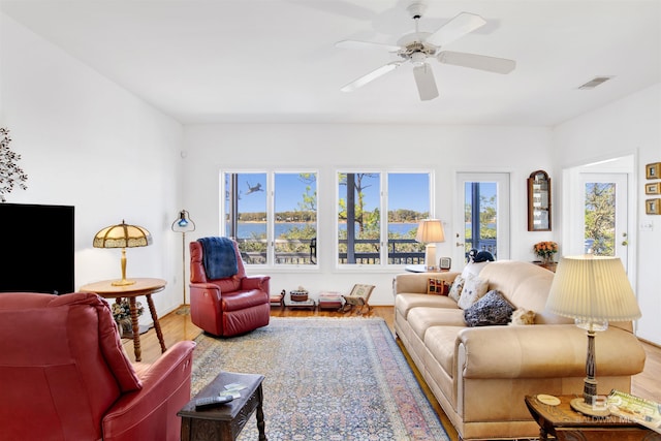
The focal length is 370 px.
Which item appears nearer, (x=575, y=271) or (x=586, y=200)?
(x=575, y=271)

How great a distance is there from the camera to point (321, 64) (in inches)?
131

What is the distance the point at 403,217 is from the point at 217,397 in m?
4.37

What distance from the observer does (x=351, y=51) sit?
3053 mm

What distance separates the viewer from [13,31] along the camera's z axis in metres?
2.62

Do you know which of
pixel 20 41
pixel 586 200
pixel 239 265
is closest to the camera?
pixel 20 41

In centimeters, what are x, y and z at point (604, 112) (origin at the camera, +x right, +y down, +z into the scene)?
(339, -134, 456)

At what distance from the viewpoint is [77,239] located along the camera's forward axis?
3.27m

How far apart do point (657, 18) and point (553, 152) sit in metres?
3.19

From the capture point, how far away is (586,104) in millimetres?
4531

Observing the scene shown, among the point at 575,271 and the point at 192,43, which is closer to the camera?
the point at 575,271

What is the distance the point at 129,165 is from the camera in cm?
412

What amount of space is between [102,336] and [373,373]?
2234 millimetres

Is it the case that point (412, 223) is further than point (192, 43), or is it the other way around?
point (412, 223)

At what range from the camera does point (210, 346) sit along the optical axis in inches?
144

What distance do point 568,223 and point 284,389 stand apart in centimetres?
479

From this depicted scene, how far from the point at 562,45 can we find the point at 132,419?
3750 mm

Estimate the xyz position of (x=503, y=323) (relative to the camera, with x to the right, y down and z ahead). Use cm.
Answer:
(122, 73, 260)

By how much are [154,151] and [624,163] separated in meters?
6.48

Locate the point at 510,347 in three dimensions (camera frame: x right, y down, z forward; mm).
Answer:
(939, 662, 1924)

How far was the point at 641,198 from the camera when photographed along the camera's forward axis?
4039 millimetres

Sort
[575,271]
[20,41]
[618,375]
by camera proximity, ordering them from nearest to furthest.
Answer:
[575,271] < [618,375] < [20,41]

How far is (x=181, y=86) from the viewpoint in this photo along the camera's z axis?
388 cm
